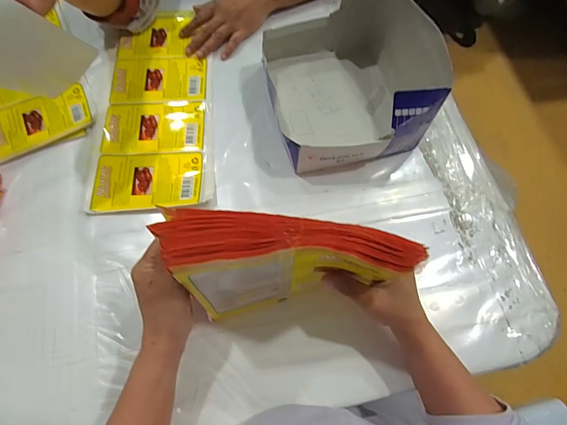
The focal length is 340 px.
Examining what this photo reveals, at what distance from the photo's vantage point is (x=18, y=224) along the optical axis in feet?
1.395

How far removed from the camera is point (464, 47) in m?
1.500

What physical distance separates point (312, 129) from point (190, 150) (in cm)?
17.0

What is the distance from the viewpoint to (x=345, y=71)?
52.6 cm

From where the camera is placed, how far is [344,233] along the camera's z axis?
0.239m

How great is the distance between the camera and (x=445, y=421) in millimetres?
324

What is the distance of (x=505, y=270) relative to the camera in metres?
0.421

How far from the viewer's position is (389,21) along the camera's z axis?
48.9 centimetres

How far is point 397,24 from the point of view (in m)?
0.477

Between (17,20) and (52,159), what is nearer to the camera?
(17,20)

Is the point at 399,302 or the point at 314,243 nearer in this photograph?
the point at 314,243

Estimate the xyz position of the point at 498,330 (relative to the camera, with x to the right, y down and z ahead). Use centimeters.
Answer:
(24.4, 13.6, 39.4)

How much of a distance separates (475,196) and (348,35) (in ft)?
0.974

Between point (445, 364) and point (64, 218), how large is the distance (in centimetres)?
46.6

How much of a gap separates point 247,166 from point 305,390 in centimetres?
28.0

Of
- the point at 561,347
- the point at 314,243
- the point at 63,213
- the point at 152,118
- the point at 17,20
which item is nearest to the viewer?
the point at 314,243

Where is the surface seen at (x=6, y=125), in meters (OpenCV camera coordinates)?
(-0.388, -0.121, 0.474)

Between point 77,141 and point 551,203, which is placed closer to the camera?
point 77,141

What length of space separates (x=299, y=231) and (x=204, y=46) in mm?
408

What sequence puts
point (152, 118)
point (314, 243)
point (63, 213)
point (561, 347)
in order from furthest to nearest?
point (561, 347)
point (152, 118)
point (63, 213)
point (314, 243)

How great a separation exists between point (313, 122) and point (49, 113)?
0.375 meters

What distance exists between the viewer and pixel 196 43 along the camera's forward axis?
523mm

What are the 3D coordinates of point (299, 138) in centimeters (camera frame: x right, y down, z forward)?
(2.0, -10.1, 47.8)
